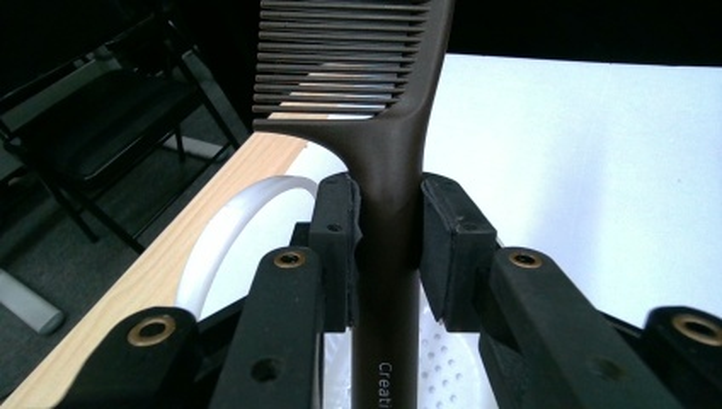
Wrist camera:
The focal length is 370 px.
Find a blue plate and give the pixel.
I don't see the blue plate anywhere in the frame.
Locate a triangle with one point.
I can't see the triangle here.
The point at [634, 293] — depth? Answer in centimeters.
Roughly 21.7 cm.
